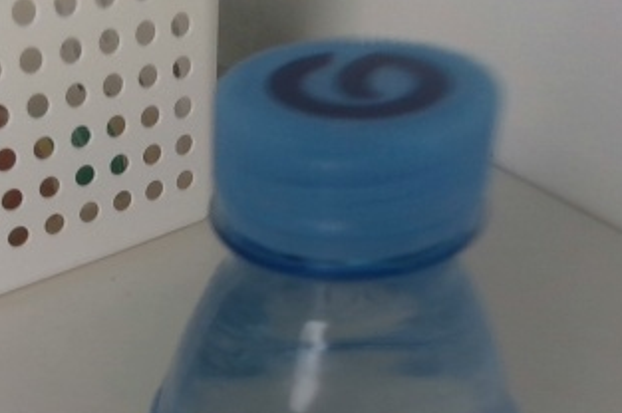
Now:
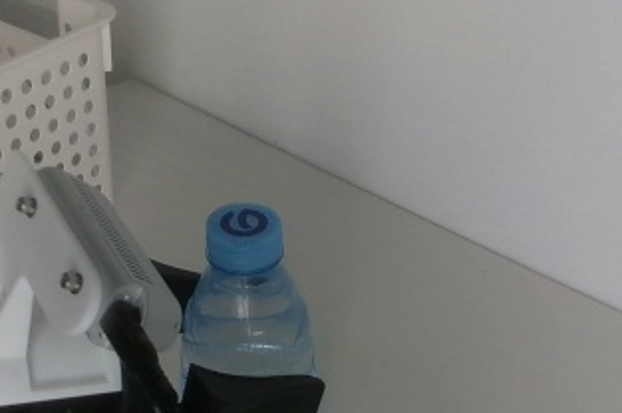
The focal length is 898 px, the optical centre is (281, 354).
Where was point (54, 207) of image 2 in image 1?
moved
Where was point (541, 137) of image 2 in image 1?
out of view
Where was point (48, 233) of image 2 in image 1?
moved
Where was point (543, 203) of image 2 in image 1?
out of view
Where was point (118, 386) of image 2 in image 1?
moved
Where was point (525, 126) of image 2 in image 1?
out of view
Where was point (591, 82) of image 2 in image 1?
out of view
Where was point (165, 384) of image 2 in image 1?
moved
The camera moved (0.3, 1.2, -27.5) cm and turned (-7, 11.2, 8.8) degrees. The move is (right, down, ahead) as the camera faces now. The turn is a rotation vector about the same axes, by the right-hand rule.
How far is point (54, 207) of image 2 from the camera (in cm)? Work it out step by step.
In image 1: it moved, so can't triangulate
Depth ≈ 28.8 cm
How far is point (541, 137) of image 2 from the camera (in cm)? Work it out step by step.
In image 1: out of view, so can't triangulate
Depth ≈ 57.2 cm
